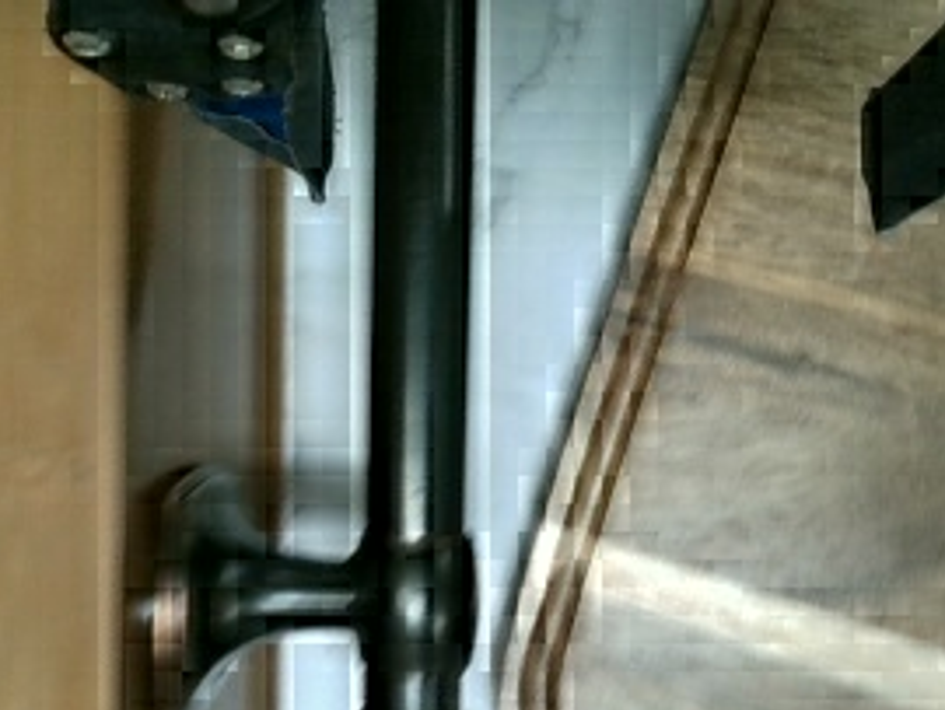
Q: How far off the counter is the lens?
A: 11.7 in
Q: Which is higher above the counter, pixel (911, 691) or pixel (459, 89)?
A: Pixel (459, 89)
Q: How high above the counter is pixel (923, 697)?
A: 0.8 in
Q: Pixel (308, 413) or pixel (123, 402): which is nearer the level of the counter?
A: Pixel (308, 413)
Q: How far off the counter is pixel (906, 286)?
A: 0.7 in
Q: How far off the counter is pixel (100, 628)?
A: 4.7 in
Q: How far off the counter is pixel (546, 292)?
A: 0.0 in
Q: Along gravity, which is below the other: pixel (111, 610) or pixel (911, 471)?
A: Pixel (911, 471)
